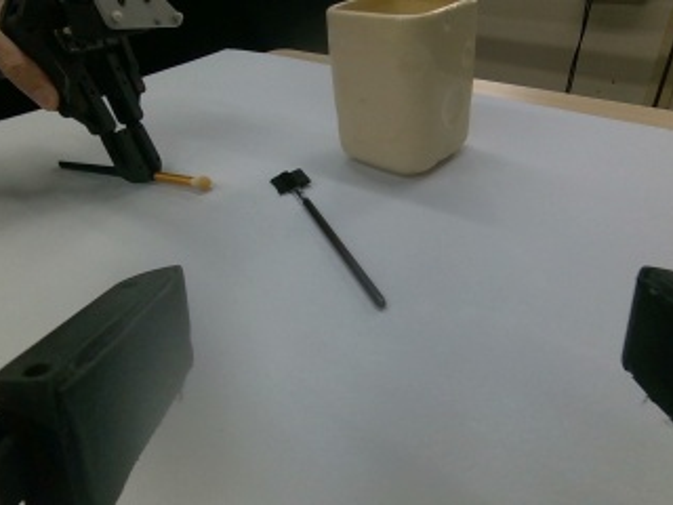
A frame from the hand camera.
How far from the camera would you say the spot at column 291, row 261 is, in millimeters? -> I'd estimate 271mm.
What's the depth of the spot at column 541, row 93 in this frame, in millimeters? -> Around 495mm.
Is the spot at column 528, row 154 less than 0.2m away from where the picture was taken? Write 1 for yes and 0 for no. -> 0
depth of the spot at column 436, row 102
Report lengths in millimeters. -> Estimated at 300mm.
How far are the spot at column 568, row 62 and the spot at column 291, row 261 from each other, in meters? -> 1.417m
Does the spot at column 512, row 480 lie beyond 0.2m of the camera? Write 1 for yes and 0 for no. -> 0
